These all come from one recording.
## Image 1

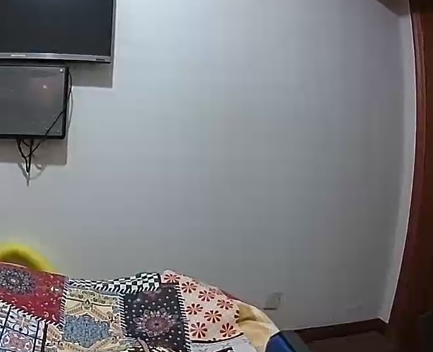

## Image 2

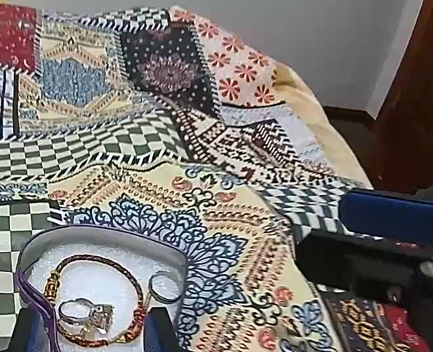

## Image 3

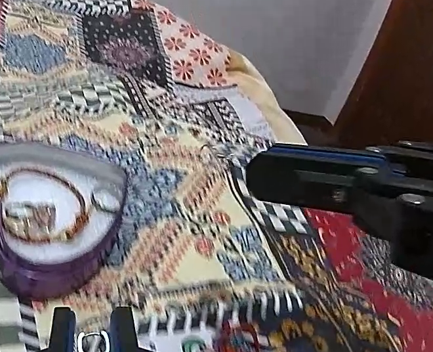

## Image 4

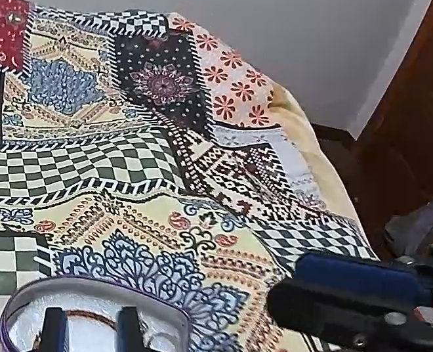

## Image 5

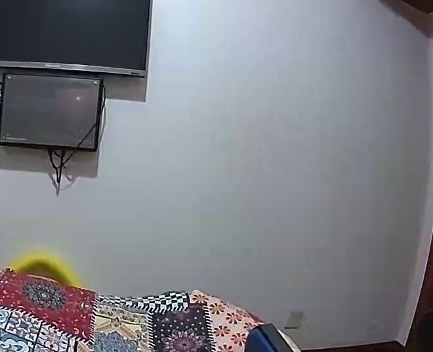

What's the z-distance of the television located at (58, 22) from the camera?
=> 143 cm
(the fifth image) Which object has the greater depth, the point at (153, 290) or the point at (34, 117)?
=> the point at (153, 290)
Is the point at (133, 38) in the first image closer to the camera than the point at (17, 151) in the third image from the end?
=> no
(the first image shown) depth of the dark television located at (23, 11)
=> 137 cm
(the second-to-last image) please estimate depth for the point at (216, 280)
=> 28 cm
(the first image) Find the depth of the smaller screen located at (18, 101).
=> 138 cm
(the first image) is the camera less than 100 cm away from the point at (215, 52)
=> no
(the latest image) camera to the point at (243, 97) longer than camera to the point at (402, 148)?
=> no
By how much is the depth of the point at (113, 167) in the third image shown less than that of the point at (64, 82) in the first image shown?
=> 119 cm
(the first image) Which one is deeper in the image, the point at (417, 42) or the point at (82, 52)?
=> the point at (417, 42)
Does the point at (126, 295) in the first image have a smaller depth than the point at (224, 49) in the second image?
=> no
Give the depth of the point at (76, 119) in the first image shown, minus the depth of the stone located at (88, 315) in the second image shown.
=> 135 cm
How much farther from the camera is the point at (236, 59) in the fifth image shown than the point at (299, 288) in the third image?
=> 150 cm
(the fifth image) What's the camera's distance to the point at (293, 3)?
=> 186 cm
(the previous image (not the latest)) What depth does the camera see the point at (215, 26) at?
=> 155 cm
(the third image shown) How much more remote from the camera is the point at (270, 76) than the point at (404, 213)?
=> 193 cm
